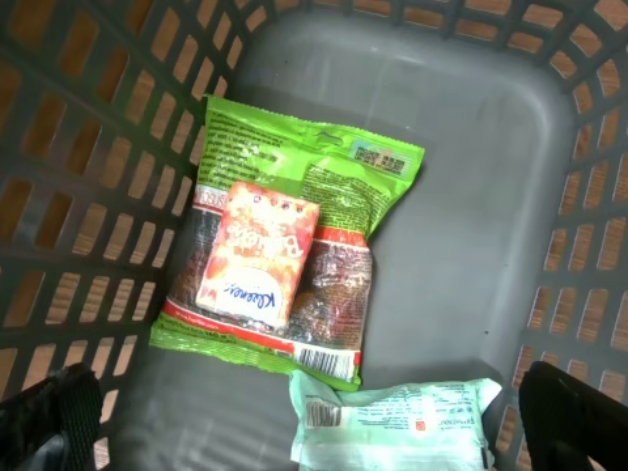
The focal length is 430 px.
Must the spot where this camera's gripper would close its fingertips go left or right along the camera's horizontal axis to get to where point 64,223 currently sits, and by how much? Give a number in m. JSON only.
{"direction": "left", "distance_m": 0.112}

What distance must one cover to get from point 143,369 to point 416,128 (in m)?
0.247

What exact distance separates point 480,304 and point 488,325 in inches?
0.55

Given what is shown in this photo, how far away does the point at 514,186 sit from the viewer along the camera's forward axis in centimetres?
28.3

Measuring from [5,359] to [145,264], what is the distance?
0.092 metres

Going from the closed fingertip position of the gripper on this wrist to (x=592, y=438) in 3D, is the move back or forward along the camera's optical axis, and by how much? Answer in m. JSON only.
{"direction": "back", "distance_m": 0.023}

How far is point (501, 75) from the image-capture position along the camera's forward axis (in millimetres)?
291

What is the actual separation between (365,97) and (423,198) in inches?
3.27

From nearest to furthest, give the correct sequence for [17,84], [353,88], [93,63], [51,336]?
[17,84]
[93,63]
[51,336]
[353,88]

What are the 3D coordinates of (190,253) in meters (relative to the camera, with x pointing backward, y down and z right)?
(-0.270, 0.011, -0.079)

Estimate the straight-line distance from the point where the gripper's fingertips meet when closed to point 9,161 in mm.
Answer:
141

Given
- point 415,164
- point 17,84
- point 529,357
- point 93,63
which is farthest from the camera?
point 415,164

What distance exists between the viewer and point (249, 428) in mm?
277

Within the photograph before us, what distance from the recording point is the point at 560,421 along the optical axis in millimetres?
81

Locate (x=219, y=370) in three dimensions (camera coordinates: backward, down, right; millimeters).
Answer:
(-285, 91, -64)

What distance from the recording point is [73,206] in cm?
19.3

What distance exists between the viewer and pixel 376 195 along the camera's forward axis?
0.267 meters

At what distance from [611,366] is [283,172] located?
0.647ft

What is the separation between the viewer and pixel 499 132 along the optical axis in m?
0.289

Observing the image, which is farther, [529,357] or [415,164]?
[415,164]

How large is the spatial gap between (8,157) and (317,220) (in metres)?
0.148

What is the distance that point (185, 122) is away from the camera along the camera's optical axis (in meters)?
0.257

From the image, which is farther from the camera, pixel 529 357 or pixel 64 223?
pixel 529 357

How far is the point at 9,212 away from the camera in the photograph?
16.3cm

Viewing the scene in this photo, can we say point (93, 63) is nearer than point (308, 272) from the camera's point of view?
Yes

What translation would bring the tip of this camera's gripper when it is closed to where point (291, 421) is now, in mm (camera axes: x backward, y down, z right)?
(-180, 88, -14)

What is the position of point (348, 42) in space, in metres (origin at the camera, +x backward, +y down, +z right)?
(-0.307, -0.140, 0.025)
